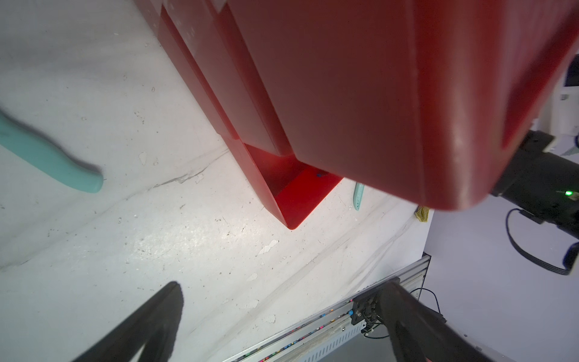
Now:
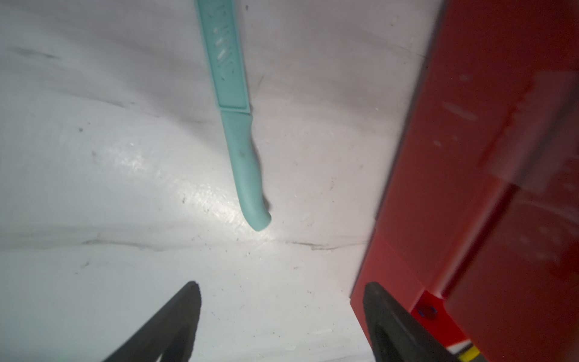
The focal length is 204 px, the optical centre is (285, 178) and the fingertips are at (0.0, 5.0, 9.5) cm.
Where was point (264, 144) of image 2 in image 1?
[34, 117]
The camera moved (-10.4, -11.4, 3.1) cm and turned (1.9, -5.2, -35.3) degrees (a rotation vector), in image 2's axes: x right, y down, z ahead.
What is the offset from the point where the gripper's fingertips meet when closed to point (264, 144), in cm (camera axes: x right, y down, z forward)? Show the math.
In image 1: (34, 117)
Lens distortion: small
Corrected for the turn = (34, 117) rotated by (-1.9, 5.2, 35.3) degrees = (147, 14)
Shift in y = 14 - 144 = -130 px
Pixels from centre = 14 - 178 = -164 px
Depth = (focal length × move down - pixels from centre × move ahead) / shift = (204 × (-11.4) - (-164) × 3.1) / (-130) = (-2325.6 - (-508.4)) / (-130) = -1817.2 / (-130) = 14.0 cm
Right of the camera = (x - centre x) × depth / focal length = (264 - 285) × 14.0 / 204 = -1.4 cm
Down from the camera = (y - centre y) × depth / focal length = (144 - 178) × 14.0 / 204 = -2.3 cm
From the fingertips = (right, down, depth) - fingertips = (-1.4, -2.3, 14.0) - (0.0, 5.0, 9.5) = (-1.4, -7.3, 4.5) cm
Is that point where the fingertips would close? no
